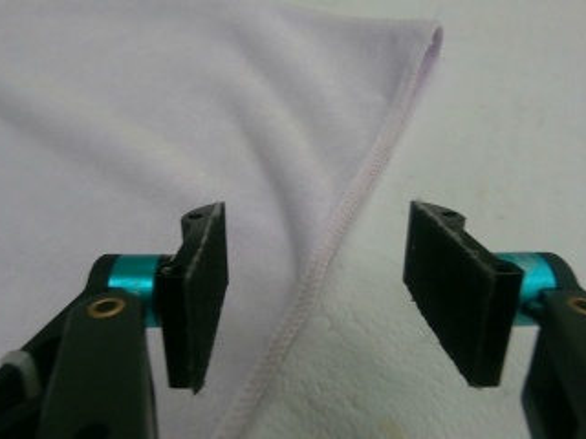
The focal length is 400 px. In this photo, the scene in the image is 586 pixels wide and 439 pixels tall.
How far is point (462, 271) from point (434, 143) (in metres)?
0.13

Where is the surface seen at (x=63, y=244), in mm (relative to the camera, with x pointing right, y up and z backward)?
(-98, -11, -165)

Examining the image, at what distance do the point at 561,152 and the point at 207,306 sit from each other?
0.593 feet

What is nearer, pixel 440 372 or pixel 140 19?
pixel 440 372

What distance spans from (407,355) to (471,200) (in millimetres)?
76

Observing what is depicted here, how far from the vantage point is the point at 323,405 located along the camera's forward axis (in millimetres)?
123

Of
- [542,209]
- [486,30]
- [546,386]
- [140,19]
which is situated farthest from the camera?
[140,19]

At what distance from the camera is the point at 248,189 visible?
0.18 m

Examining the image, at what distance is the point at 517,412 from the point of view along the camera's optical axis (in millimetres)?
121

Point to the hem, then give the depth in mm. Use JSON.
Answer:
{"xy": [352, 214], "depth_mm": 168}

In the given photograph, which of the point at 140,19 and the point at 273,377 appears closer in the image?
the point at 273,377

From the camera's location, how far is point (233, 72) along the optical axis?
0.777ft

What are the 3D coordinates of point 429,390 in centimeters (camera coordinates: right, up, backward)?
(4.2, -5.3, -12.5)

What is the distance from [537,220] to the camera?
16.3cm

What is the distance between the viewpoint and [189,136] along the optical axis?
0.667 ft

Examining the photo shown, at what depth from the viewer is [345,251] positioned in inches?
6.20

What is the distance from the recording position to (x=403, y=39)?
250 millimetres

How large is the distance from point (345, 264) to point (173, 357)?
91 mm
